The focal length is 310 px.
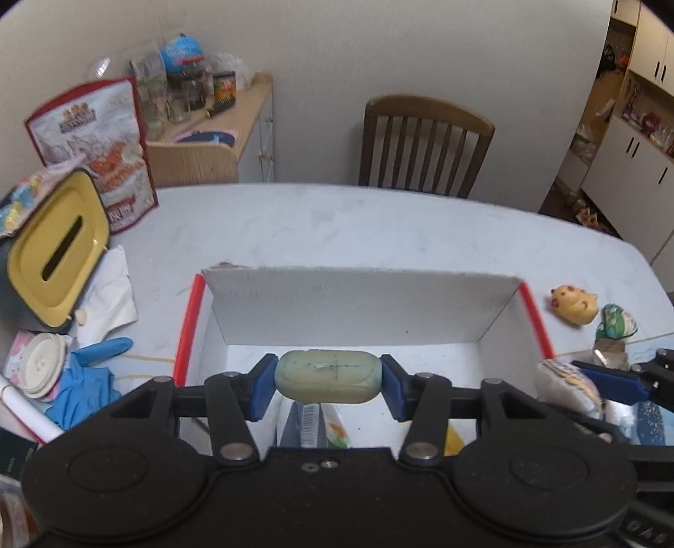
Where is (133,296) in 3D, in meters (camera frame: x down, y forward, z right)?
(0.012, 0.312, -0.230)

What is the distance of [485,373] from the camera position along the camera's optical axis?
0.28 meters

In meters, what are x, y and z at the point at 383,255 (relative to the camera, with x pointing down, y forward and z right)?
(-0.038, 0.388, 0.065)

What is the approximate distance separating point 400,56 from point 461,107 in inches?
9.93

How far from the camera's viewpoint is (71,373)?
0.709 feet

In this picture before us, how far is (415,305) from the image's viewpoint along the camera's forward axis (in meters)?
0.26

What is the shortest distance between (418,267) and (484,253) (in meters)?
0.12

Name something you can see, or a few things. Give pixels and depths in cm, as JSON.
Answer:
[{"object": "marble table", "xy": [337, 223], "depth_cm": 41.9}, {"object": "flat packet", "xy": [314, 424], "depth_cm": 19.4}, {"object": "cardboard box", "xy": [362, 303], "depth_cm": 25.4}, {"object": "pale green oblong bar", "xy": [329, 376], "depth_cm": 11.9}]

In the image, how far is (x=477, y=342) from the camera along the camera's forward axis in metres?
0.31

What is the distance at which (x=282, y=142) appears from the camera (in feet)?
3.28

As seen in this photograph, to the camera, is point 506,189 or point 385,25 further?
point 506,189

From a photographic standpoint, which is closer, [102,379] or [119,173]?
[102,379]

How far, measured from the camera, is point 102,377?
0.23 m

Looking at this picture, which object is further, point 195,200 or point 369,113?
point 369,113

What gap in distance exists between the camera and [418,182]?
3.438 ft

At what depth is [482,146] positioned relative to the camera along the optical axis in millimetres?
863

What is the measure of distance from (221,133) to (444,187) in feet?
2.67

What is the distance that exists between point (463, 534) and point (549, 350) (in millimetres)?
215
